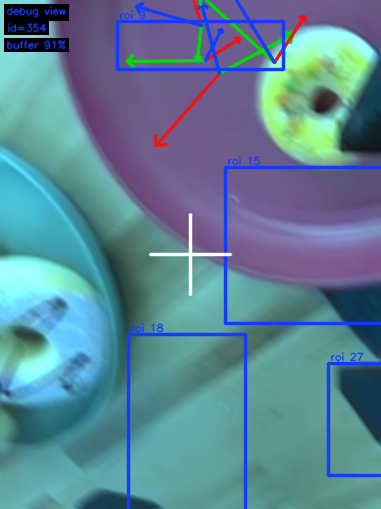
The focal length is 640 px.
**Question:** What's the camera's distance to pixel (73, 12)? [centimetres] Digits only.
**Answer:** 26.5

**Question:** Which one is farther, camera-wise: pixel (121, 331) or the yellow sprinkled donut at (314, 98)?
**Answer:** pixel (121, 331)

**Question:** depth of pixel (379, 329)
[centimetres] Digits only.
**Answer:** 27.6

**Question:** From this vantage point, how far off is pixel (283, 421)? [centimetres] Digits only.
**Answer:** 31.8

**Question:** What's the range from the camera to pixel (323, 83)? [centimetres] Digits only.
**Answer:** 23.4

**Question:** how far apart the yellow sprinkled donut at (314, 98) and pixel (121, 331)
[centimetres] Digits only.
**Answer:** 14.9

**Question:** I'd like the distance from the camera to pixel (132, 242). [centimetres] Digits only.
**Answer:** 32.0

